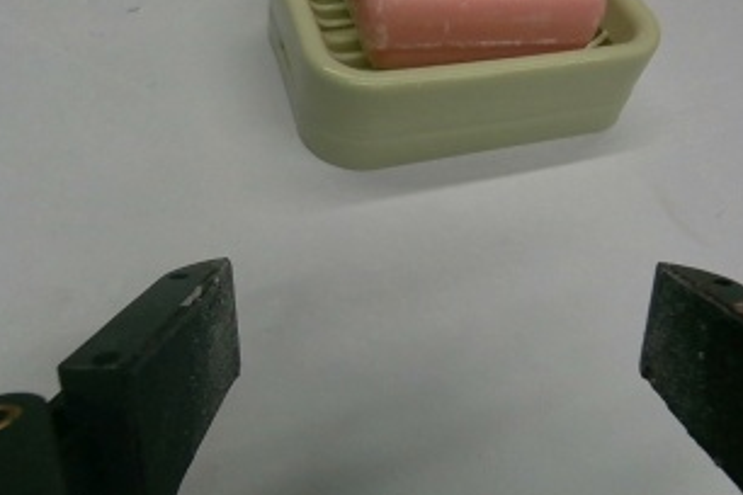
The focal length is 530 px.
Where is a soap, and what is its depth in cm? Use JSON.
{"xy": [474, 8], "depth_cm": 15.4}
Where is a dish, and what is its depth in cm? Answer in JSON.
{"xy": [469, 105], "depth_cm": 16.1}
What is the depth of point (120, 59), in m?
0.182
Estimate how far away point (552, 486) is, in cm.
13.0
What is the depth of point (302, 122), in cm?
16.8
